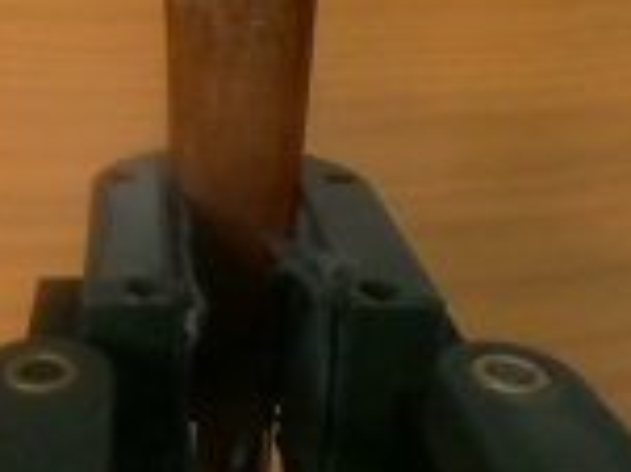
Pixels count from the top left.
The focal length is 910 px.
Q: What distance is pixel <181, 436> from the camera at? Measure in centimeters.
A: That's 7.7 centimeters.
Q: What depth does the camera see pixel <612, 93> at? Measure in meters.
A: 0.170 meters from the camera.
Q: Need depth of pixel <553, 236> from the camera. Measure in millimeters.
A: I'd say 162 millimeters.
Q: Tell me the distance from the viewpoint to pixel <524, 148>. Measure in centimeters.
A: I'd say 16.8 centimeters.
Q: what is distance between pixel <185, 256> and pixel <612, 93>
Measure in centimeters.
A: approx 11.1 centimeters
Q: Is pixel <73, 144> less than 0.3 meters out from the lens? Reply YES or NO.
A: YES
